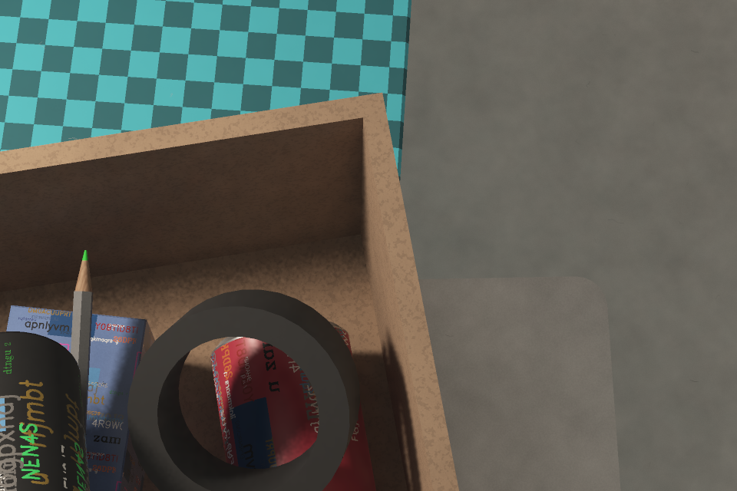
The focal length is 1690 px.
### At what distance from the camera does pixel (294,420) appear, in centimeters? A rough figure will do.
around 85cm

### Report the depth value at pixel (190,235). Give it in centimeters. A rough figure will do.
around 91cm

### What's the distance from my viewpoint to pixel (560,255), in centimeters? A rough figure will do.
around 160cm

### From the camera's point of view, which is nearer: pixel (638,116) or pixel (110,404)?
pixel (110,404)

